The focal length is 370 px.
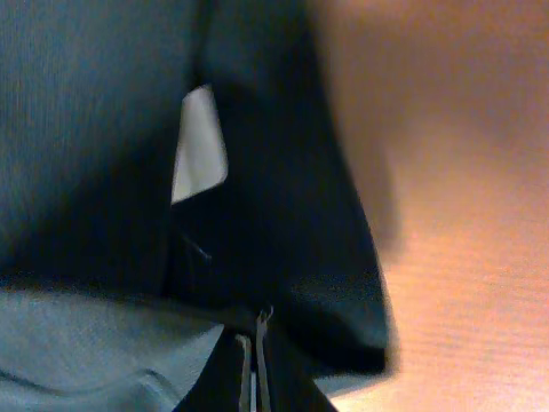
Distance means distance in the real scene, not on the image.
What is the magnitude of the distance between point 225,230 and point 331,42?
0.270 feet

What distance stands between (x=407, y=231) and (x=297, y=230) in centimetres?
4.6

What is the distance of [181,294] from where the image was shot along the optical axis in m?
0.157

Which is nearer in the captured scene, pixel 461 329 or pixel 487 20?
pixel 487 20

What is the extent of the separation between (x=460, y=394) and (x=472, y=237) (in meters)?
0.078

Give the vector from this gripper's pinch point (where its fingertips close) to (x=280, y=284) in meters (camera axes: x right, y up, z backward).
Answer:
(0.009, 0.001, -0.062)

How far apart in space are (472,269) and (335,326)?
6.3 cm

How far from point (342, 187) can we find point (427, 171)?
0.034 meters

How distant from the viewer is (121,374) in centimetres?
16.7

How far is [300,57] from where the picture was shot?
13.7cm

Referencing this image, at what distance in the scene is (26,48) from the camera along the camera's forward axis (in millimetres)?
133

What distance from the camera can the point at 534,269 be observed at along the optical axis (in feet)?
0.539

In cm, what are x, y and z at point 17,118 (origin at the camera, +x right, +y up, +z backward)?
(-10.2, 3.5, -14.0)

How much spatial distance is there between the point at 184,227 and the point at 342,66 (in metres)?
0.088

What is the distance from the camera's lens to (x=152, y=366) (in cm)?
16.6

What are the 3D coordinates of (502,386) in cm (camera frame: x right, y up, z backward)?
(10.6, -8.4, -17.9)

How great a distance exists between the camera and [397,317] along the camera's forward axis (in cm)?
16.7

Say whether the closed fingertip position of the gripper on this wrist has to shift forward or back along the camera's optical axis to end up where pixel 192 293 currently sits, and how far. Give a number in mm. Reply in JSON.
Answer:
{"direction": "forward", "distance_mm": 63}

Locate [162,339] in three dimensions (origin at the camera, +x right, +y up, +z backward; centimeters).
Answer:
(-4.9, -5.9, -16.1)

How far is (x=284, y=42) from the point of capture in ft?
0.442

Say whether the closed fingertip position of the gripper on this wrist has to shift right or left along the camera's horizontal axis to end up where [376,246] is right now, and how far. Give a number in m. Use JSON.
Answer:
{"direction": "right", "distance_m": 0.049}

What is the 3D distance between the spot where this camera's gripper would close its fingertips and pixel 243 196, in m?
0.066

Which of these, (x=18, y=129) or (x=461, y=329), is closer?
(x=18, y=129)

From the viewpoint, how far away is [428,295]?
165mm
